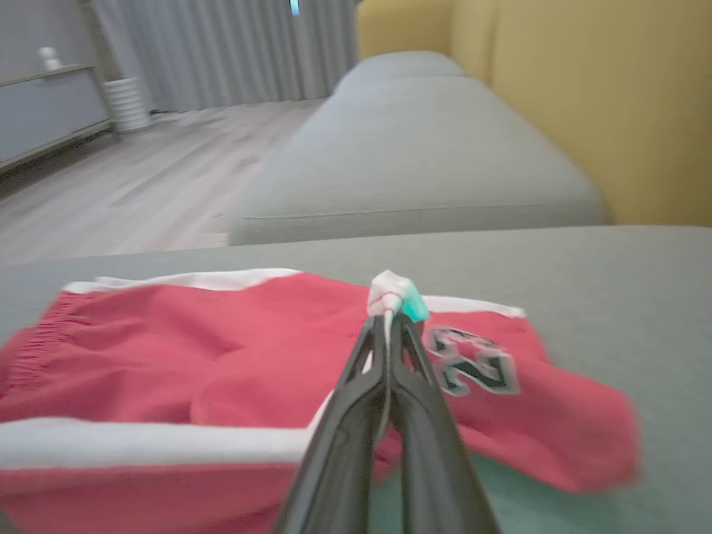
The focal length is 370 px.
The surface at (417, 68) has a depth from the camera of 1.6 meters.
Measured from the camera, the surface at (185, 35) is 3.2 meters away.
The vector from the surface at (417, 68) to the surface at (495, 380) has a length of 1.7 meters.
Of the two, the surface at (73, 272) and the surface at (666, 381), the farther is the surface at (73, 272).
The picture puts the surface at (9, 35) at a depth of 2.3 meters.
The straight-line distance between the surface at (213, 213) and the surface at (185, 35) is 2.7 meters.
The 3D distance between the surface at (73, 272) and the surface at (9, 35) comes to 3.0 meters.
